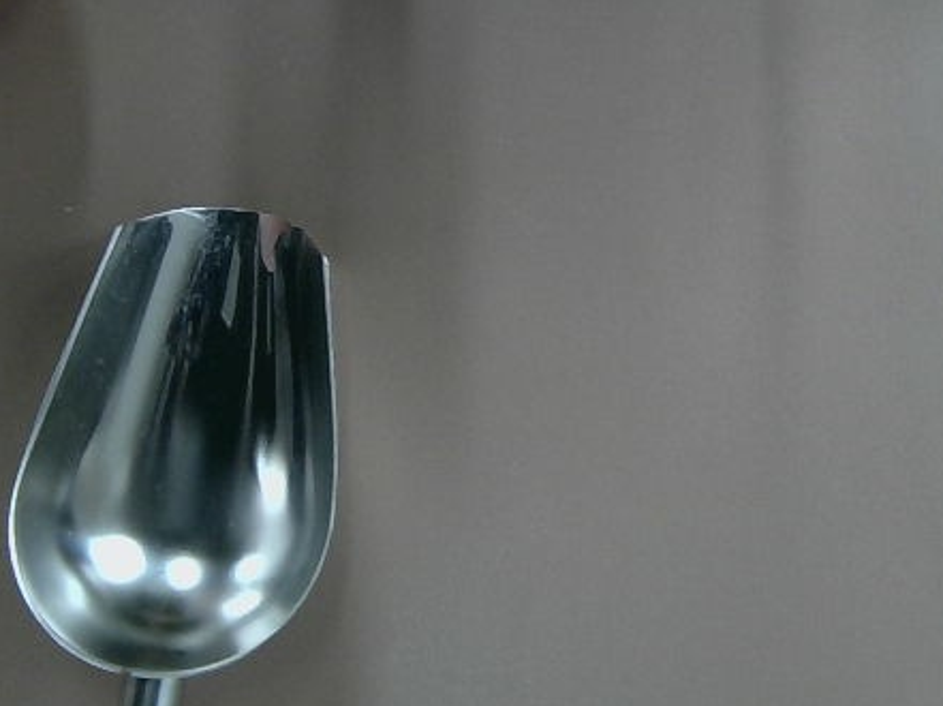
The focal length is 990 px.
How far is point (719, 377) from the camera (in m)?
0.350
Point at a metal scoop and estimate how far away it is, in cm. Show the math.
Position in the image: (172, 512)
Endpoints: (25, 452), (324, 552)
Size in the image = sqrt((324 - 25)^2 + (552 - 452)^2) = 315 px
Actual size: about 9.6 cm
Distance from the camera = focal length * actual size / size in the image = 990 * 9.6 / 315 = 30.2 cm
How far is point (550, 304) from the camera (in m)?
0.348
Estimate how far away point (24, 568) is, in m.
0.298
